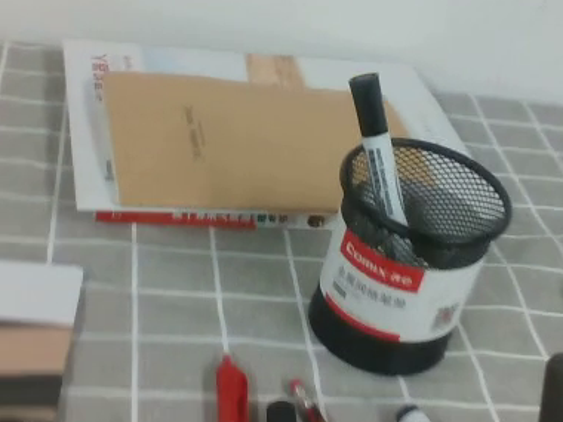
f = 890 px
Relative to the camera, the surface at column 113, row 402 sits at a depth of 0.43m.
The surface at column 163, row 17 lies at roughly 0.71m from the camera.
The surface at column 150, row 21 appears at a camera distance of 0.71m.
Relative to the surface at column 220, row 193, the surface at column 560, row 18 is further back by 0.19m.
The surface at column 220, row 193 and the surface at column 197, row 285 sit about 0.06m from each other.
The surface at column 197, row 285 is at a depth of 0.51m.
